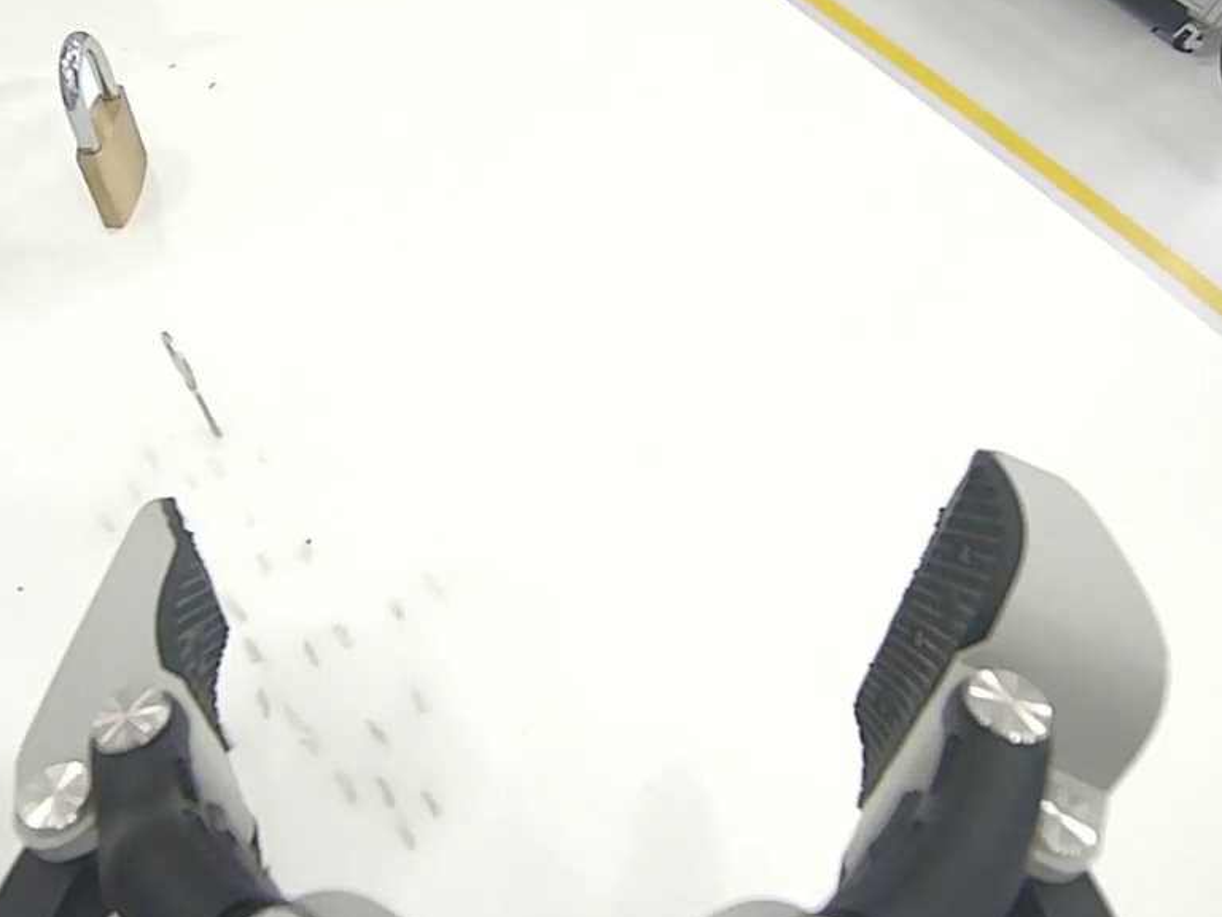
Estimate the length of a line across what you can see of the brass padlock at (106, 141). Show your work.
Physical span ≈ 6.5 cm
Endpoints: (71, 34), (131, 215)
Span in pixels = √((131 - 71)² + (215 - 34)²) = 191 px
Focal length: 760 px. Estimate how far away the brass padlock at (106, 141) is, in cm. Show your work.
Depth = focal length · physical span / span in pixels = 760 · 6.5 / 191 = 25.9 cm
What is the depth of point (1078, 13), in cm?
227.6
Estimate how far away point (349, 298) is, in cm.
28.6
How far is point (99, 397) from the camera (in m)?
0.25
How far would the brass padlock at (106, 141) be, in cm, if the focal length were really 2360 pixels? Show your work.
Depth = focal length · physical span / span in pixels = 2360 · 6.5 / 191 = 80.3 cm
